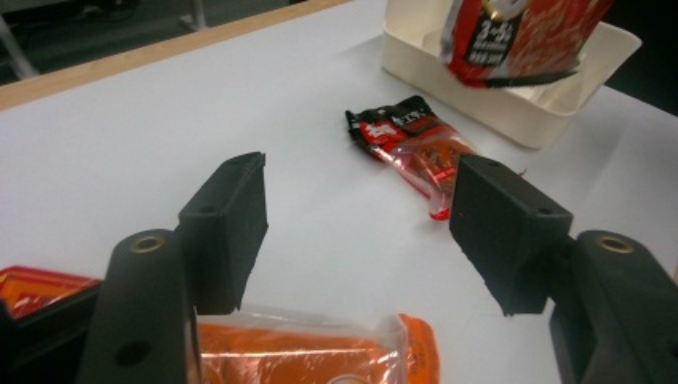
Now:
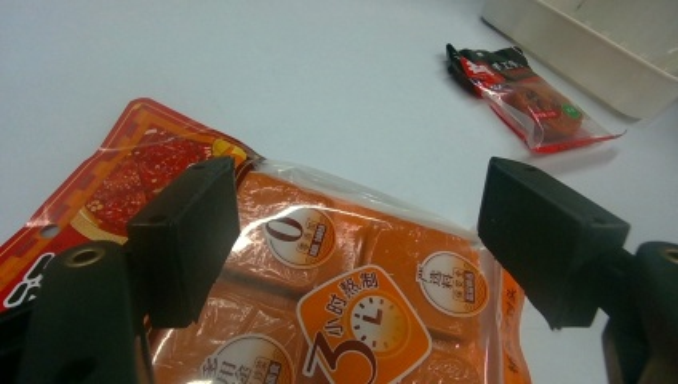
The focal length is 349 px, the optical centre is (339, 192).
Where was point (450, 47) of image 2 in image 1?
[348, 113]
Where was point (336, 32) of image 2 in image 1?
[234, 120]
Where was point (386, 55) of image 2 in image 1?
[286, 134]
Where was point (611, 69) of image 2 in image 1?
[504, 107]
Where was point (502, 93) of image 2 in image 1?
[402, 156]
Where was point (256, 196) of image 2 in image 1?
hidden
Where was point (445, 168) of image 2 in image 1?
[351, 256]
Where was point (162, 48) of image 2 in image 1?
[42, 187]
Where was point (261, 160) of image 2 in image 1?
hidden
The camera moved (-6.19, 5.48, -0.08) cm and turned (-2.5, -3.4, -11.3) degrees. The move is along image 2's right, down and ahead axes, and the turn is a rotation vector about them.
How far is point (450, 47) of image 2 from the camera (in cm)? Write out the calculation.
In image 1: (348, 113)
Lens distortion: small
With the camera's turn undone = (348, 113) rotated by (2.5, 3.4, 11.3) degrees = (386, 102)
Disparity in x = 386 - 450 = -64 px
Pixels from centre = 386 - 339 = 47 px
Depth = (focal length · move right - pixels from centre · move ahead) / disparity = (349 · (-6.19) - 47 · (-0.08)) / (-64) = (-2160.31 - (-3.76)) / (-64) = -2156.55 / (-64) = 33.7 cm
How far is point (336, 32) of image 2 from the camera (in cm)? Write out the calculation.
In image 1: (234, 120)
Lens distortion: small
With the camera's turn undone = (234, 120) rotated by (2.5, 3.4, 11.3) degrees = (273, 88)
Disparity in x = 273 - 336 = -63 px
Pixels from centre = 273 - 339 = -66 px
Depth = (focal length · move right - pixels from centre · move ahead) / disparity = (349 · (-6.19) - (-66) · (-0.08)) / (-63) = (-2160.31 - 5.28) / (-63) = -2165.59 / (-63) = 34.4 cm
